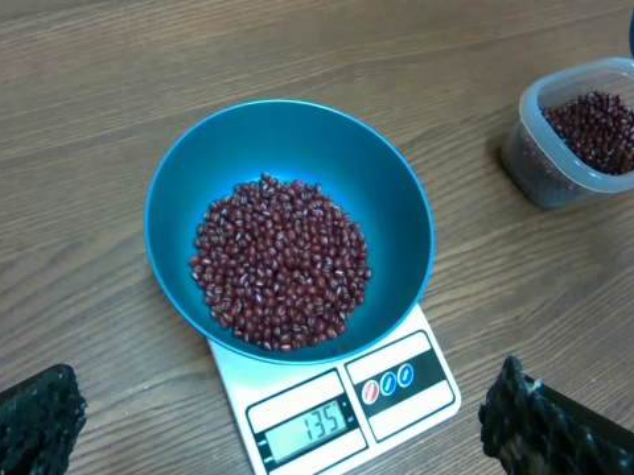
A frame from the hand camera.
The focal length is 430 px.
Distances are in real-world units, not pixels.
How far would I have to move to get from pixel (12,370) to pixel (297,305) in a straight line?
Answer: about 19.5 cm
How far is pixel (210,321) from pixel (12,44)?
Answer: about 33.9 cm
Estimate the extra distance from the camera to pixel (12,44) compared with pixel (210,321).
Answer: about 12.0 cm
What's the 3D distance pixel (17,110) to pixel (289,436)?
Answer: about 34.6 cm
